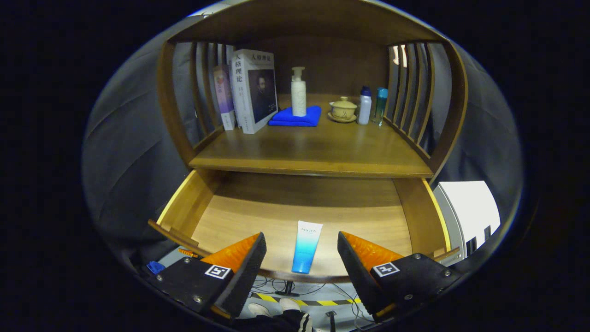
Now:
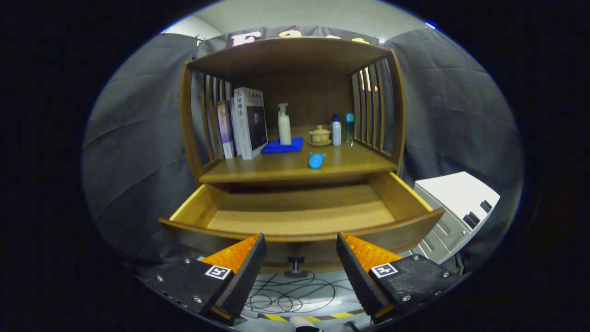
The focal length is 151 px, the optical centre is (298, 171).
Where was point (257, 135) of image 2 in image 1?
[264, 103]
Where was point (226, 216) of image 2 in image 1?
[222, 205]
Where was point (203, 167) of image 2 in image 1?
[193, 147]
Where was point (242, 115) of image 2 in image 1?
[242, 82]
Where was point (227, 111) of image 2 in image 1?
[225, 77]
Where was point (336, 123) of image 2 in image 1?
[366, 98]
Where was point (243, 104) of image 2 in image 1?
[242, 69]
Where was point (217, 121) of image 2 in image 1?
[213, 88]
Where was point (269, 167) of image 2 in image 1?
[274, 153]
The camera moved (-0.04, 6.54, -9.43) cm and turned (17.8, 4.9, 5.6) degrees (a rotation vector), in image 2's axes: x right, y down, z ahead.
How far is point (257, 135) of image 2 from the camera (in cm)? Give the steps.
In image 1: (264, 103)
Lens distortion: too large to triangulate
Depth by eye ~ 50.0 cm
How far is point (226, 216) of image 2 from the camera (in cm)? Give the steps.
In image 1: (222, 205)
Lens distortion: too large to triangulate
Depth by eye ~ 35.7 cm
